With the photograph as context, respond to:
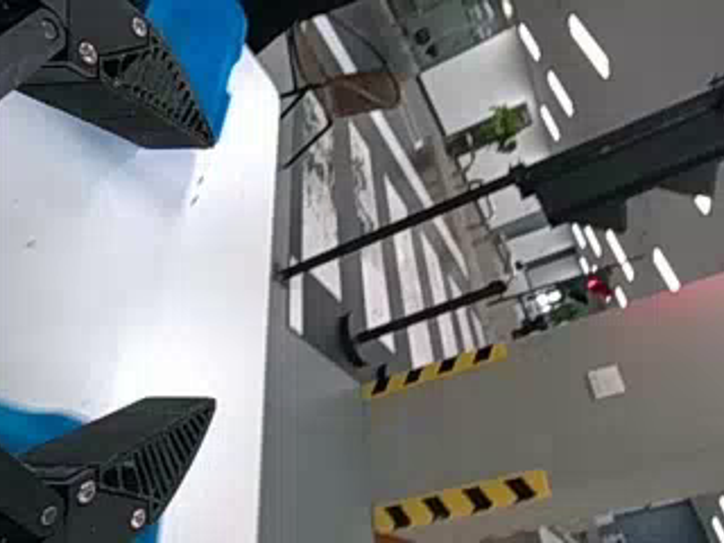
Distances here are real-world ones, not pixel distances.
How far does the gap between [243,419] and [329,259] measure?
1.712 metres

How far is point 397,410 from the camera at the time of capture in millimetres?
2445

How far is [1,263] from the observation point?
13.13 inches

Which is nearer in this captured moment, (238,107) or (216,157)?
(216,157)

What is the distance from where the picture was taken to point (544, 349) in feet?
7.390

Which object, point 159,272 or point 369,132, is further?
point 369,132

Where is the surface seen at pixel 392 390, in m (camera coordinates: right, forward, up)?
(0.160, 2.527, -0.611)

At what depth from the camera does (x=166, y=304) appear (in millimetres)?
456

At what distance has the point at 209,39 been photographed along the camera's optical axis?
0.640m

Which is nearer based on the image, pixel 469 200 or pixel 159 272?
pixel 159 272

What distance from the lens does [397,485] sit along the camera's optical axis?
7.328ft

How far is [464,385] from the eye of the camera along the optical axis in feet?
7.699

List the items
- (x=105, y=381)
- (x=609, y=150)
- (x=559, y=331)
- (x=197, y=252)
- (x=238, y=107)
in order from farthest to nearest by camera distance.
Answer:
(x=559, y=331), (x=609, y=150), (x=238, y=107), (x=197, y=252), (x=105, y=381)

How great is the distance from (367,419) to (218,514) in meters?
2.153

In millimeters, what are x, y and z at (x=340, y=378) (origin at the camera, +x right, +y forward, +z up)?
(-103, 2445, -532)

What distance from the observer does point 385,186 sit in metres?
4.764

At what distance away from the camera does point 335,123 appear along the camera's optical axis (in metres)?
4.017

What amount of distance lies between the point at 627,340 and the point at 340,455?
135.9cm

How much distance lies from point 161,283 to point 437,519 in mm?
2007

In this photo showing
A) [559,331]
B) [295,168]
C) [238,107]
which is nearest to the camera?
[238,107]

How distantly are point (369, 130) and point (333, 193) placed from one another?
6.343 ft

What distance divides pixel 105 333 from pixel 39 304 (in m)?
0.053

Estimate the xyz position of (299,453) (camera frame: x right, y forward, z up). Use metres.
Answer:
(-0.237, 1.908, -0.703)
